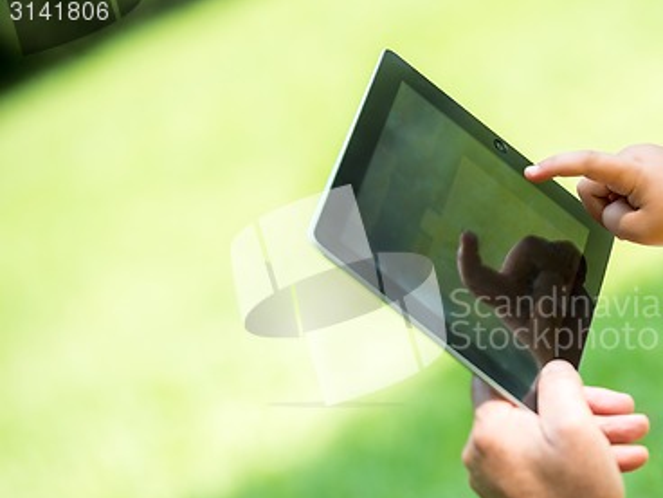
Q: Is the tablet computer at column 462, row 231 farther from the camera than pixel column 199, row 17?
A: no
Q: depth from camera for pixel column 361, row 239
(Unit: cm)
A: About 122.6 centimetres.
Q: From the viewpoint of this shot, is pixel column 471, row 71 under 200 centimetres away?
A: no
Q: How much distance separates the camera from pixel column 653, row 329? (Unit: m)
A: Maybe 2.040 metres.
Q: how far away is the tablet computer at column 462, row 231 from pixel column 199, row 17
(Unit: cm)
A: Best guess: 155.7 centimetres.
